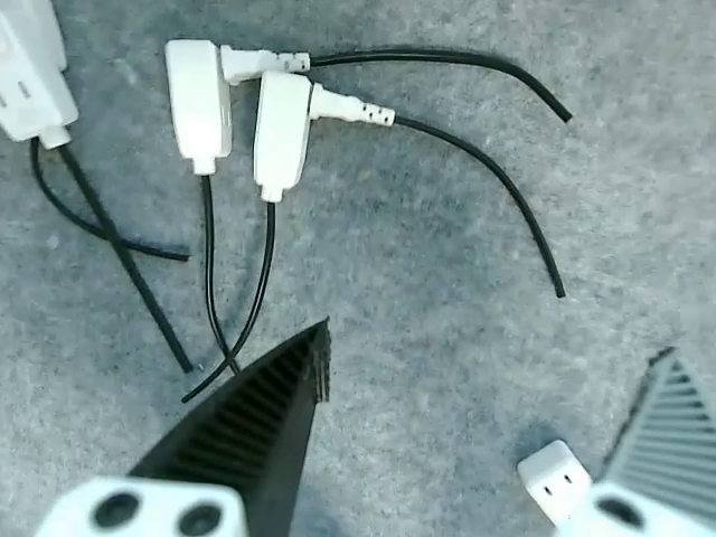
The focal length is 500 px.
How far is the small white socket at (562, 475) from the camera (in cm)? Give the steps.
Actual span: about 2.8 cm
Edges: (533, 497), (580, 462)
Apparent span = sqrt((580 - 533)^2 + (497 - 462)^2) = 59 px
Depth = focal length * actual span / apparent span = 500 * 2.8 / 59 = 23.7 cm
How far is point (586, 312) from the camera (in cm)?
22.6
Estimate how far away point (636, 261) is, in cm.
22.0
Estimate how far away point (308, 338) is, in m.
0.126
